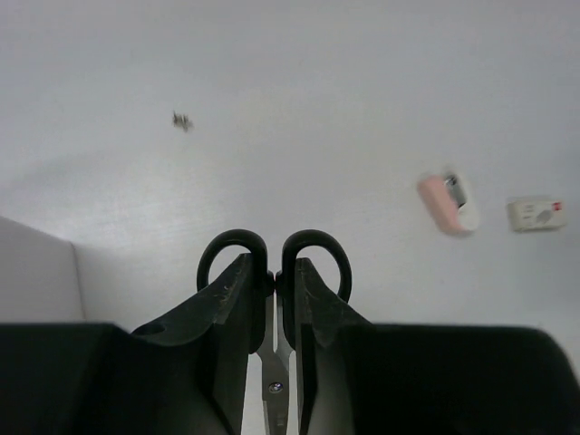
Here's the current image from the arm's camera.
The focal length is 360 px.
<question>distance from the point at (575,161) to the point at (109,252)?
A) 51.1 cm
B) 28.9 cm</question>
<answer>A) 51.1 cm</answer>
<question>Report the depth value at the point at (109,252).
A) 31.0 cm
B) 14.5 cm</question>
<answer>A) 31.0 cm</answer>
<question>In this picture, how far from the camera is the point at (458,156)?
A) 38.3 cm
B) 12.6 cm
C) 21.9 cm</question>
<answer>A) 38.3 cm</answer>
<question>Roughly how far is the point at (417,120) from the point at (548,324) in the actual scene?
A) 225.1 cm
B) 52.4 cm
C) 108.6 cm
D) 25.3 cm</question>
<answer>D) 25.3 cm</answer>
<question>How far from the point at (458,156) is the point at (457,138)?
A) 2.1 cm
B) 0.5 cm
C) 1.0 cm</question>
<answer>A) 2.1 cm</answer>
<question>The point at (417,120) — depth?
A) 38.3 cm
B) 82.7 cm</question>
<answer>A) 38.3 cm</answer>
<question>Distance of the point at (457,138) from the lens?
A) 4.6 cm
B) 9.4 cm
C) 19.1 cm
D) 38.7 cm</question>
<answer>D) 38.7 cm</answer>
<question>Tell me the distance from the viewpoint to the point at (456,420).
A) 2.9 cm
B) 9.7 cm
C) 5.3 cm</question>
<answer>A) 2.9 cm</answer>
